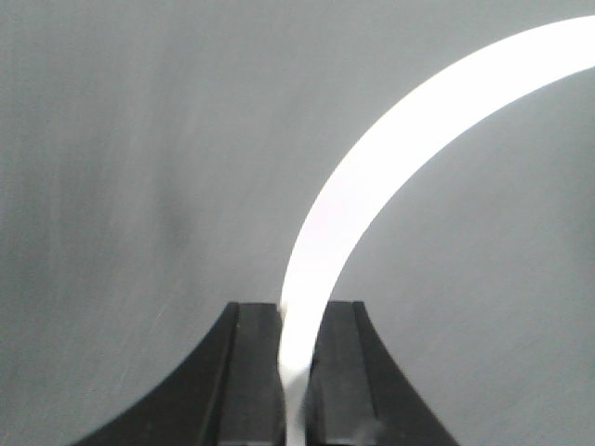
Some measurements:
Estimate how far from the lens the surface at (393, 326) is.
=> That's 12.2 inches.
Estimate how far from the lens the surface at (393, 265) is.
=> That's 12.6 inches.
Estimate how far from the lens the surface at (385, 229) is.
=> That's 12.8 inches.
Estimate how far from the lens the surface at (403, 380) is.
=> That's 3.2 inches.
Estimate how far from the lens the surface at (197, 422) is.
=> That's 2.7 inches.
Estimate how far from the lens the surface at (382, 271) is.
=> That's 12.5 inches.
